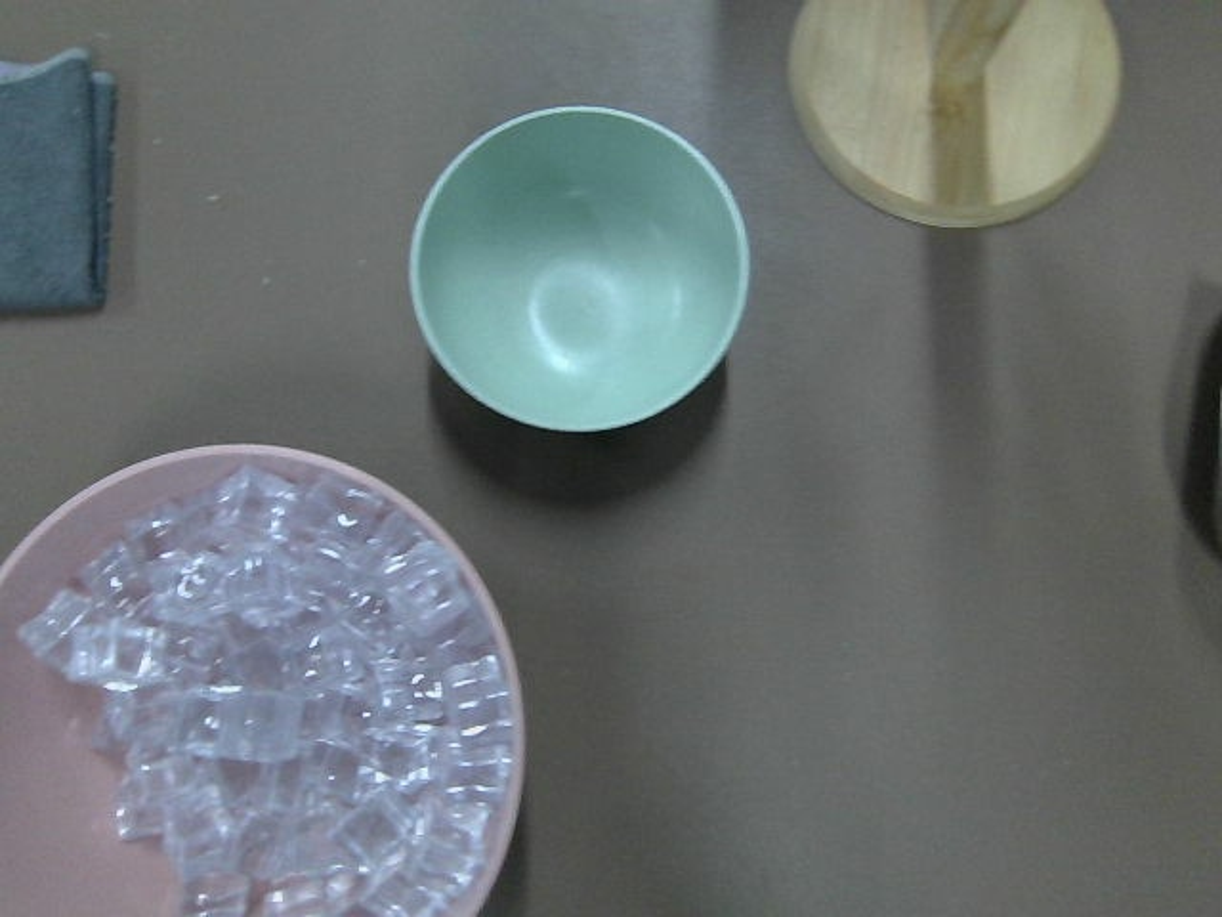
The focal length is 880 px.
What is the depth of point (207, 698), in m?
0.343
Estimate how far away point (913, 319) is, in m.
0.399
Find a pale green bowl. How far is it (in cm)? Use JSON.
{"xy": [579, 243], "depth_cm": 40.4}
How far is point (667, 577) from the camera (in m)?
0.388
